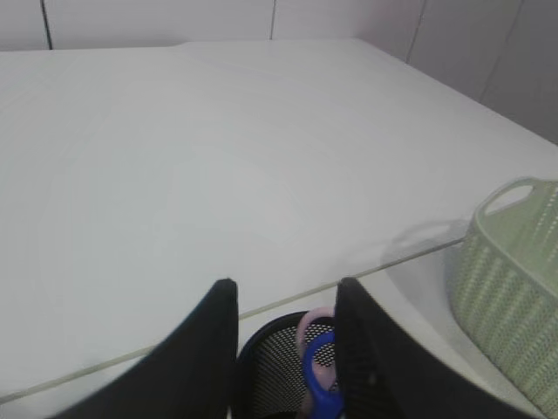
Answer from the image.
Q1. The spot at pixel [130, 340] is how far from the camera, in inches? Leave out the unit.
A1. 11.4

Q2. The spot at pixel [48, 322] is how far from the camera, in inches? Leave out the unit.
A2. 11.5

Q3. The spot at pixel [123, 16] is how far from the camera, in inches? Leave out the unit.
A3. 29.0

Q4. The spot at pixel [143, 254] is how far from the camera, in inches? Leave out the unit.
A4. 13.9

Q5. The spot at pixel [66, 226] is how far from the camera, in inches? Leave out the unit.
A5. 14.5

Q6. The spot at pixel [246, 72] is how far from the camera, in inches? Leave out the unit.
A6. 28.4

